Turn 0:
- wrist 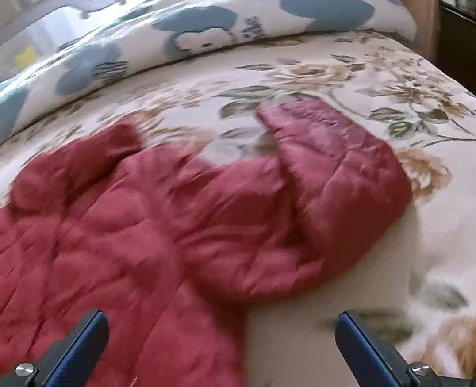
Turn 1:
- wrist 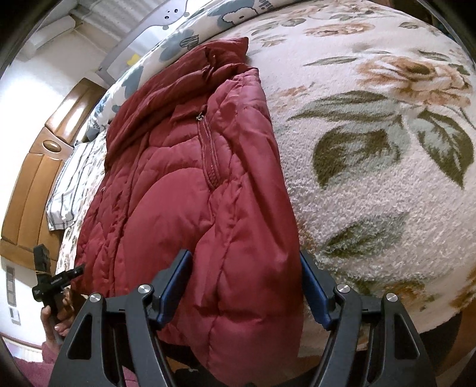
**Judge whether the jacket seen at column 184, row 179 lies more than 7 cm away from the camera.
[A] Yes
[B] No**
A

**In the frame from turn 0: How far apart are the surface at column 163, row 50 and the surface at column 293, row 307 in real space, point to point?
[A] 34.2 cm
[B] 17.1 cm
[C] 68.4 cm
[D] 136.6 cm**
C

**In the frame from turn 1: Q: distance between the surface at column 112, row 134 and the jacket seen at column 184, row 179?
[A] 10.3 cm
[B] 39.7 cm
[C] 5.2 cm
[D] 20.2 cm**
B

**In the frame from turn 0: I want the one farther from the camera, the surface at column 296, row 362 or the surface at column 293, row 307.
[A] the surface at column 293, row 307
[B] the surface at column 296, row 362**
A

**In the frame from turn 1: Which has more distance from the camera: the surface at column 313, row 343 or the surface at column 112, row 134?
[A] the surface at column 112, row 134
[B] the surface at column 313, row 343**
A

